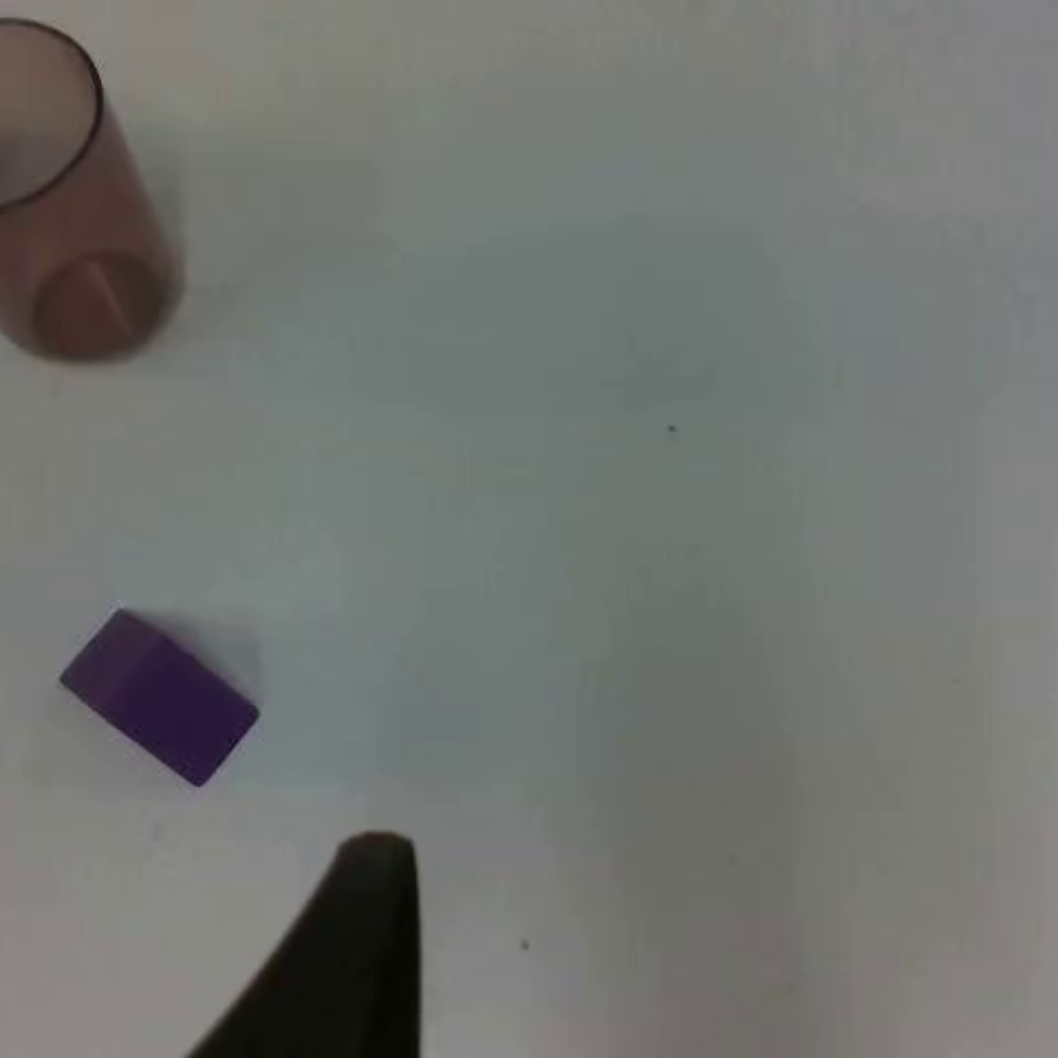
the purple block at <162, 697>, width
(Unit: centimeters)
3.0 cm
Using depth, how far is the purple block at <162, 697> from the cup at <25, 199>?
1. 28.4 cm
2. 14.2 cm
2
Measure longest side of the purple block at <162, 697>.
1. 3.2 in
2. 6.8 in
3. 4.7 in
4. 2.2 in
4
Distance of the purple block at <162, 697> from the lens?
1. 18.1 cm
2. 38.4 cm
2
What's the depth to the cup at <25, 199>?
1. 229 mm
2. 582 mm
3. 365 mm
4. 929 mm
3
